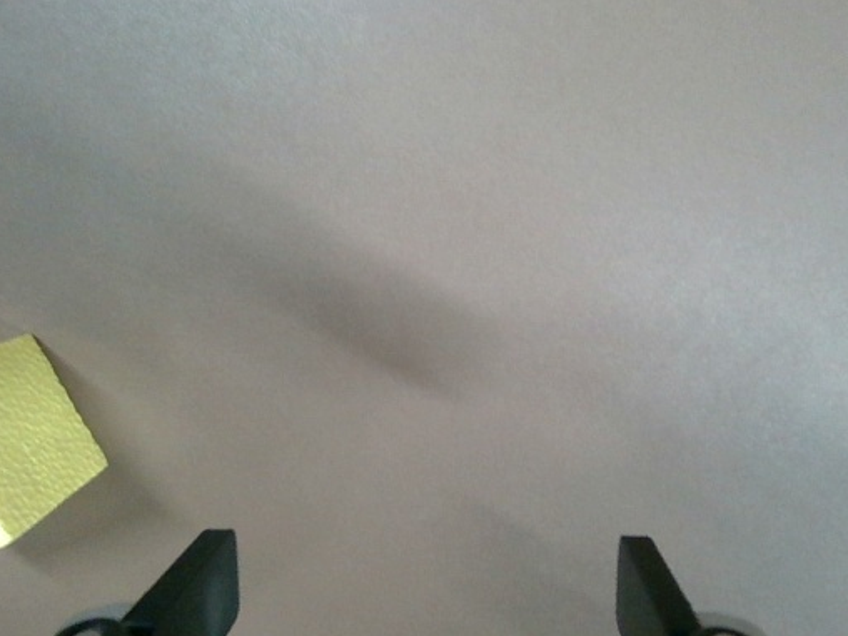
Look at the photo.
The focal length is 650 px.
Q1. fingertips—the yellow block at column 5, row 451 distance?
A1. Distance is 154 mm.

